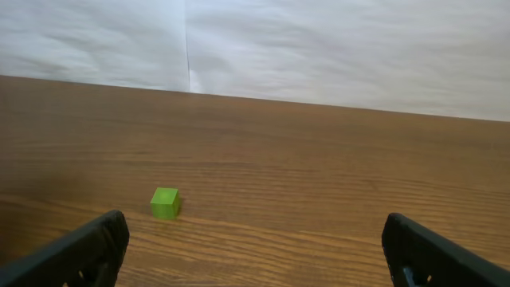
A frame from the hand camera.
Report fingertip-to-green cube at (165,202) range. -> The gap is 23.5 cm.
